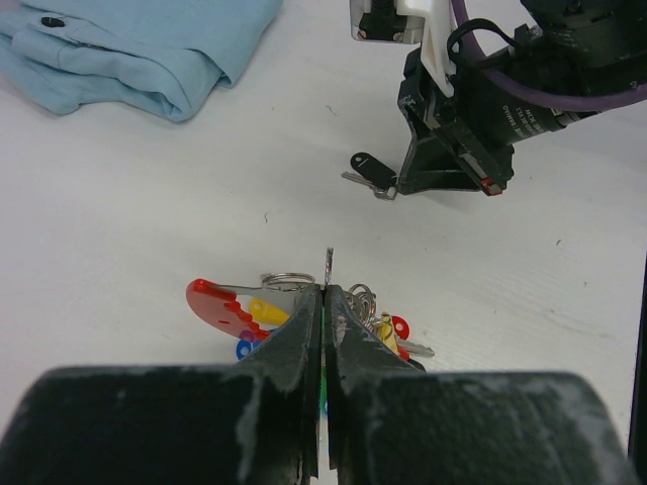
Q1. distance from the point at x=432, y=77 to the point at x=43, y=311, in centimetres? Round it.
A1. 32 centimetres

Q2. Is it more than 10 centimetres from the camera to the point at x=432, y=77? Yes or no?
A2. yes

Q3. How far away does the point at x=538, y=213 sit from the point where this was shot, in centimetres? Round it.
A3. 34 centimetres

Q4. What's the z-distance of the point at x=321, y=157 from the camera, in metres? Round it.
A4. 0.36 metres

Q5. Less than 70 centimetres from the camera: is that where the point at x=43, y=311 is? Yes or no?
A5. yes

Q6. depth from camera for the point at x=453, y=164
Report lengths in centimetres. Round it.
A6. 29 centimetres

